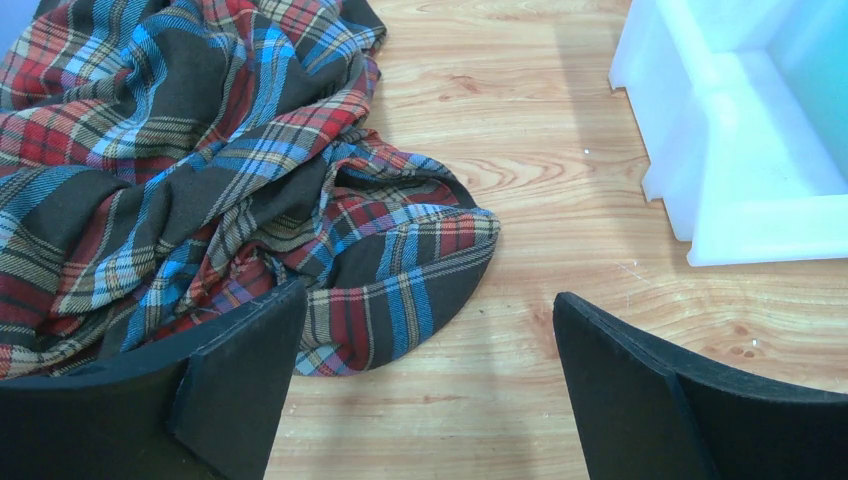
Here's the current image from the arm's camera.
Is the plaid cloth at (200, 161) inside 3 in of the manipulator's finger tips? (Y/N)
N

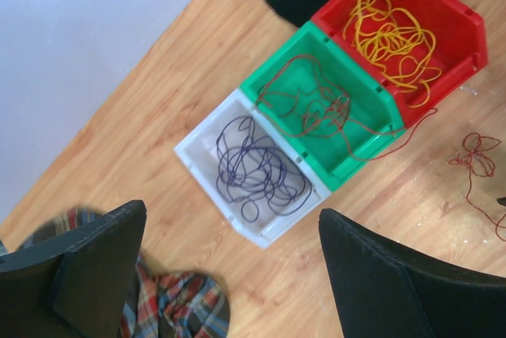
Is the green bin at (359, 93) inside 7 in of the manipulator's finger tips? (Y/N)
N

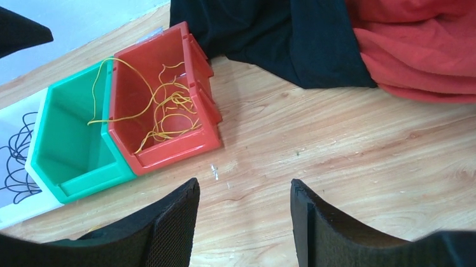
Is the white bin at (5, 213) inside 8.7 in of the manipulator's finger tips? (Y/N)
N

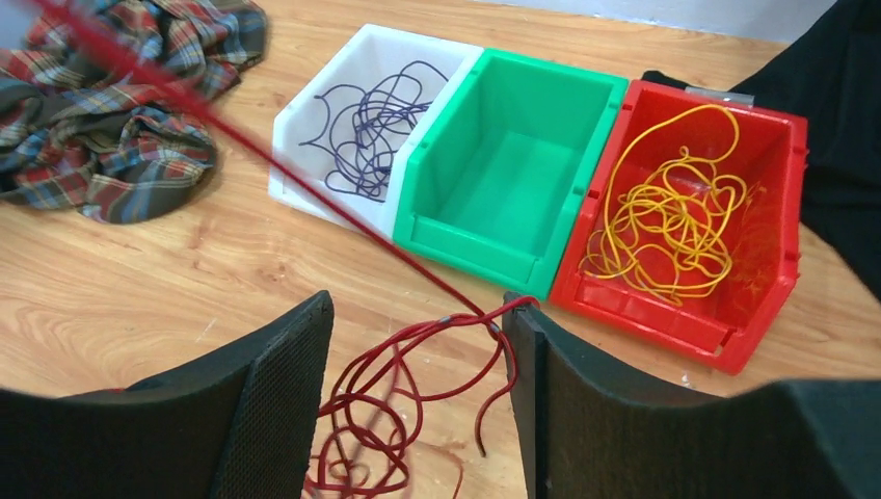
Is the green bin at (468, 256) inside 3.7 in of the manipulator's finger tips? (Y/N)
N

